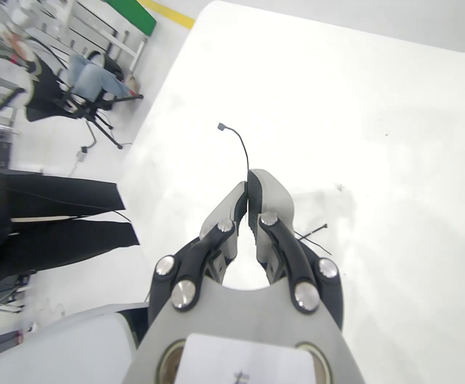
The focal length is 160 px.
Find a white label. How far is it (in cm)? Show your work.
Location: (210, 359)
Edge pixels: (181, 358), (312, 358)
Apparent size = 312 − 181 = 131 px
True size ≈ 3.6 cm
Distance from the camera = focal length × true size / apparent size = 160 × 3.6 / 131 = 4.4 cm
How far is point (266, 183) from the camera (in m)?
0.104
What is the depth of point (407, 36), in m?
0.724
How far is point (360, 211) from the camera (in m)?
0.194
